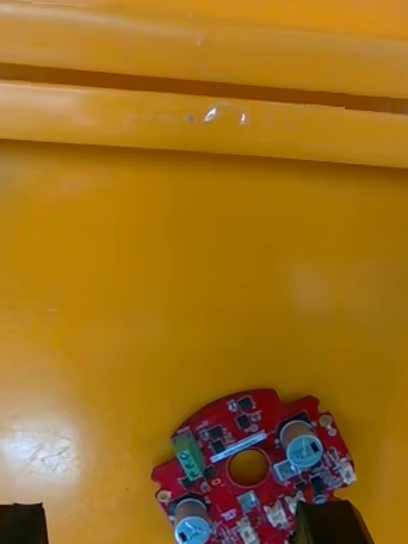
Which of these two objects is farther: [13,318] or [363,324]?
[363,324]

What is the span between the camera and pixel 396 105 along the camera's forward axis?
155 mm

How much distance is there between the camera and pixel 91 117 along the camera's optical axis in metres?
0.14

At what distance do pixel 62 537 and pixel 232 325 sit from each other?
5.42 inches

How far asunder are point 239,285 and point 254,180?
45mm

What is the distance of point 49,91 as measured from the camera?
0.457 ft

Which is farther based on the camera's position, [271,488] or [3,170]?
[271,488]

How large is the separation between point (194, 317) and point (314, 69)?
0.12 m

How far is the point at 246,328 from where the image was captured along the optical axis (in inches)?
9.64

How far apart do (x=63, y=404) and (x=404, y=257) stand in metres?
0.16

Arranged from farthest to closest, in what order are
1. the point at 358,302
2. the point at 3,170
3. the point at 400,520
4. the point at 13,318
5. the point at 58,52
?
the point at 400,520
the point at 358,302
the point at 13,318
the point at 3,170
the point at 58,52

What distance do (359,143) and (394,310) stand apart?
0.12m

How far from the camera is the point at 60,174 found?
0.21 metres

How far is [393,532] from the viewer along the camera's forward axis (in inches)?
11.95

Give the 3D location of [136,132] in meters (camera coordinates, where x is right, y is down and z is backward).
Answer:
(-0.018, -0.037, -0.146)

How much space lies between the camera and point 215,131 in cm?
14.9

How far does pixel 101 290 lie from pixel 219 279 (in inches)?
1.95

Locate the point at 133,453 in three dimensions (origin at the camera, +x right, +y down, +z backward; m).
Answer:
(-0.033, 0.085, -0.259)

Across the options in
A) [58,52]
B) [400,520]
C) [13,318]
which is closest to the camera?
[58,52]

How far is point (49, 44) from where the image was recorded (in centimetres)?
13.6

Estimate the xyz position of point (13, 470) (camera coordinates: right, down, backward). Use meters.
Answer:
(-0.088, 0.092, -0.252)

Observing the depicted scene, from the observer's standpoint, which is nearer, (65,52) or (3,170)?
(65,52)

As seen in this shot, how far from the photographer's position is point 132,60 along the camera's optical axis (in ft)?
0.46
